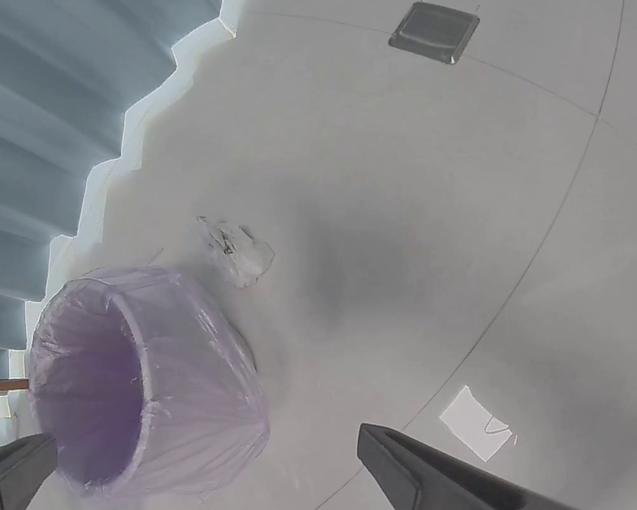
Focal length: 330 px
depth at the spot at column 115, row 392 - 32.5 cm.
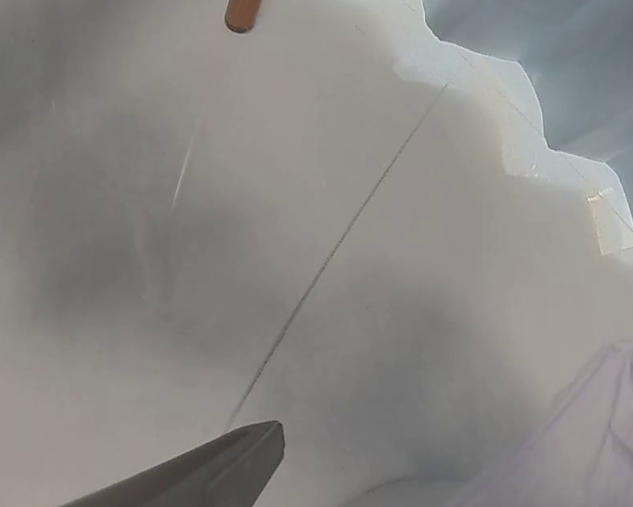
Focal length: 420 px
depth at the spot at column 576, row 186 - 51.2 cm.
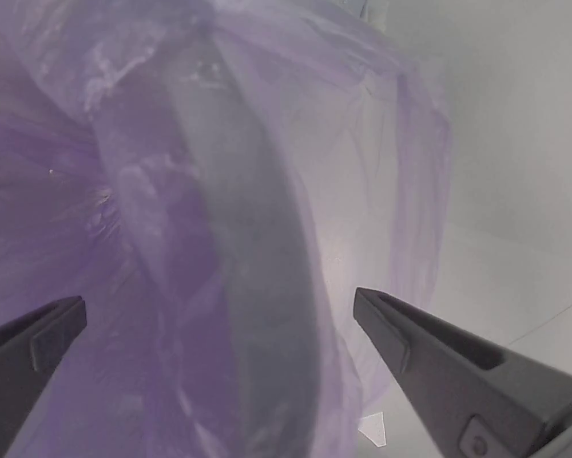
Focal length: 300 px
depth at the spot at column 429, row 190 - 26.7 cm.
